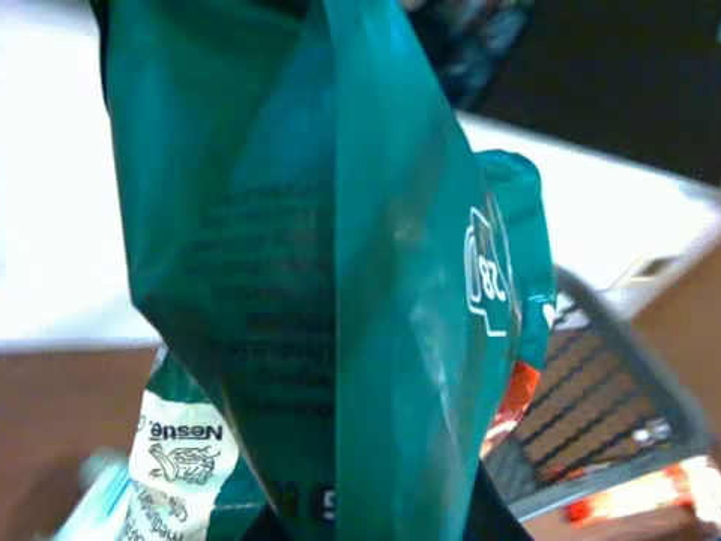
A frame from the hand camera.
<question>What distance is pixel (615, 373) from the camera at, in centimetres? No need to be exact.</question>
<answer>It's 63 cm away.</answer>
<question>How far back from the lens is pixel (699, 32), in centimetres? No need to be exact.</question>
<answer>Somewhere near 58 cm.</answer>
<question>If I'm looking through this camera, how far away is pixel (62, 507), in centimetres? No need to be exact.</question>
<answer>About 50 cm from the camera.</answer>
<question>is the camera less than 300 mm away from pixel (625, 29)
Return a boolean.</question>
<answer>False</answer>
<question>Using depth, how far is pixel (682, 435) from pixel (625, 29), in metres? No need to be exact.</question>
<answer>Somewhere around 0.47 m.</answer>
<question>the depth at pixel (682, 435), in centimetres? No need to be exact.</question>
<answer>Pixel (682, 435) sits about 54 cm away.</answer>
